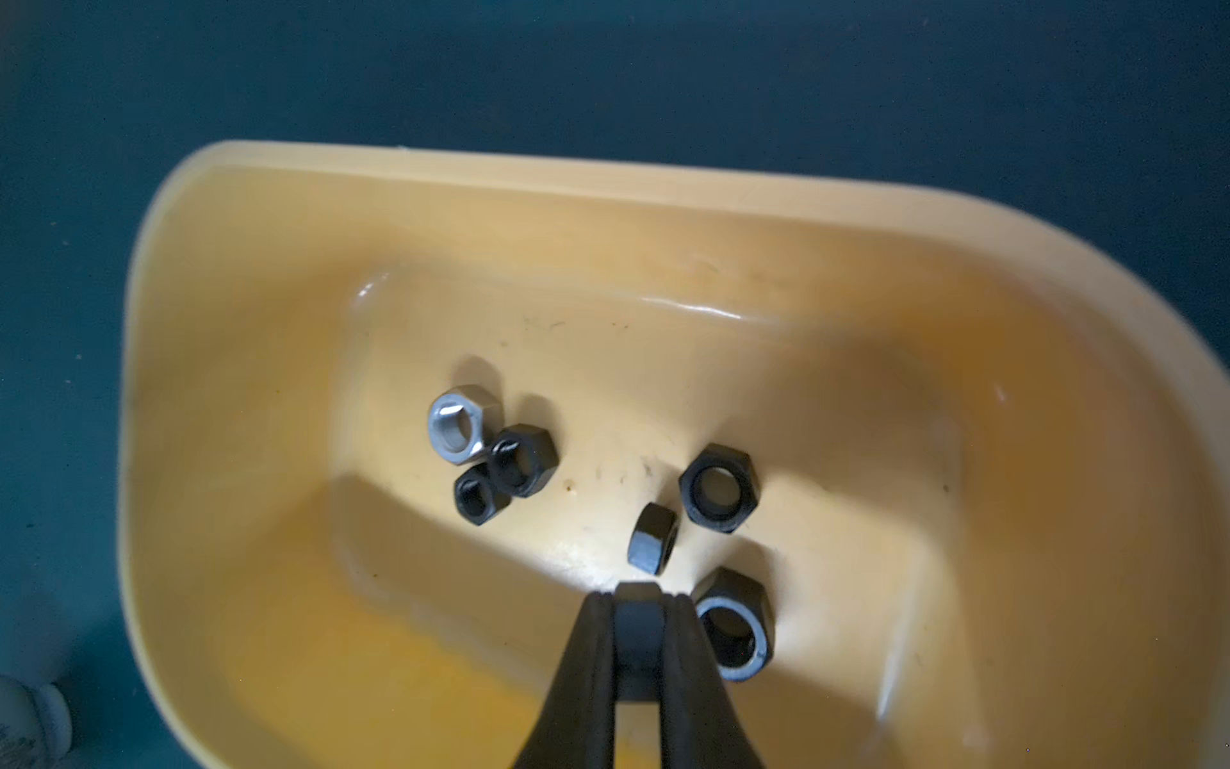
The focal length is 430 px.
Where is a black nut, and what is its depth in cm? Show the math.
Location: (719, 508)
Edges: (692, 520), (749, 456)
Size in the image = sqrt((749 - 692)^2 + (520 - 456)^2) = 86 px
Actual size ≈ 2.4 cm
Depth = focal length * actual size / size in the image = 430 * 2.4 / 86 = 12.0 cm
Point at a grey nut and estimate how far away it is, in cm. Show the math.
Location: (467, 412)
Edges: (432, 404), (491, 440)
Size in the image = sqrt((491 - 432)^2 + (440 - 404)^2) = 69 px
Actual size ≈ 2.5 cm
Depth = focal length * actual size / size in the image = 430 * 2.5 / 69 = 15.6 cm
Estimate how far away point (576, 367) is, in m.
0.150
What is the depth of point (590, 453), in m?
0.149
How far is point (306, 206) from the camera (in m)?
0.131
